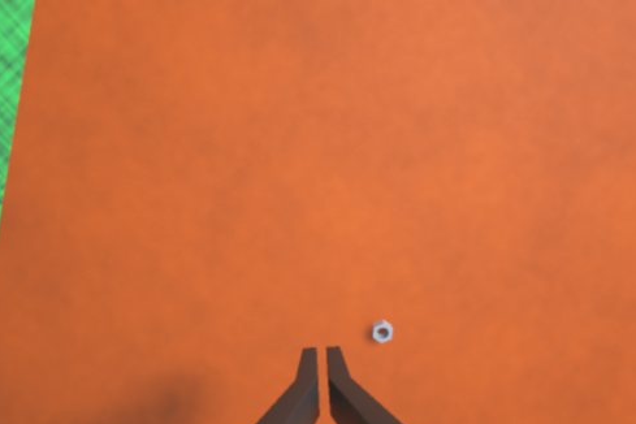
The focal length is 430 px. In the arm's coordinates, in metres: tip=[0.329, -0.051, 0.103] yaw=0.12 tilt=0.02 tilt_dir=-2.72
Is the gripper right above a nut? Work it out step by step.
Nut: at (384, 336)
Spot straight below the gripper: (321, 283)
Error right in the picture ≈ 0.032 m
Error up in the picture ≈ -0.030 m
Picture right, in the arm's axes = (cos(yaw), sin(yaw)) = (cos(0.12), sin(0.12)) = (0.993, 0.120)
Picture up, in the arm's axes = (-sin(yaw), cos(yaw)) = (-0.120, 0.993)
Move = error right × picture right + error up × picture up = 0.032 × (0.993, 0.120) + (-0.030) × (-0.120, 0.993) = (0.035, -0.026) m
Target = tip + move = (0.329, -0.051) + (0.035, -0.026) = (0.364, -0.077) m
Length of the move = √(0.035² + (-0.026)²) = 0.044 m
Lined up (within 0.02 m)? 0.044 ≥ 0.02, so no
